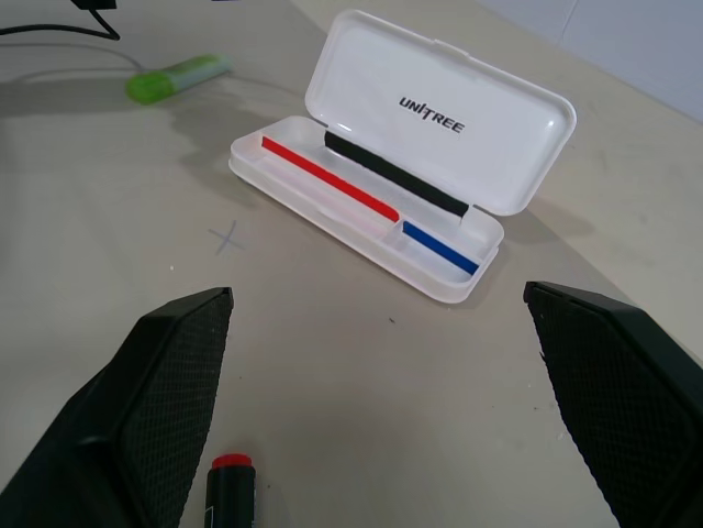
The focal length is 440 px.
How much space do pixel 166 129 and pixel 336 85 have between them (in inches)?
5.77

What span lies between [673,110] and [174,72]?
25.01 inches

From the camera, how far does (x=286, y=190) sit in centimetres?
30.3

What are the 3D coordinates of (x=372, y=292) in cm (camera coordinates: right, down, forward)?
(1.7, 1.8, 27.1)

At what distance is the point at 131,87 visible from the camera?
36.8 centimetres

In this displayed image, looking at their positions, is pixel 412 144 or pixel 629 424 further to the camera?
pixel 412 144

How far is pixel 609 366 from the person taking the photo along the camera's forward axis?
0.232ft

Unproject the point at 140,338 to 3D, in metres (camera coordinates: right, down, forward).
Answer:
(-0.034, 0.012, 0.070)

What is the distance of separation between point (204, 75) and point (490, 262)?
0.318 m

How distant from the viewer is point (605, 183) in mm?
412

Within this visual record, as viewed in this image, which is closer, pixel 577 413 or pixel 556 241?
pixel 577 413

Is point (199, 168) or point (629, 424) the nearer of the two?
point (629, 424)

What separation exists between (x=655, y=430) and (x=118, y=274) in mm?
262

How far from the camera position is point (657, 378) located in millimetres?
61

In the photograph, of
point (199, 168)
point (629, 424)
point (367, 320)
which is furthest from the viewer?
point (199, 168)

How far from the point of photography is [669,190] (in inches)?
16.51

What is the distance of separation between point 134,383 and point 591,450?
77 millimetres

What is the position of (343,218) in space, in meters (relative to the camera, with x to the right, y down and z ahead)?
(-0.001, -0.032, 0.308)

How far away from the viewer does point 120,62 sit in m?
0.416

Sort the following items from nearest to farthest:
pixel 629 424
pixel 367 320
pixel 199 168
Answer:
pixel 629 424 → pixel 367 320 → pixel 199 168

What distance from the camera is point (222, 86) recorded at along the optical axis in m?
0.419

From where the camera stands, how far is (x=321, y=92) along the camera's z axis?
35.9cm

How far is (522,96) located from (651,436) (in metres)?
0.288
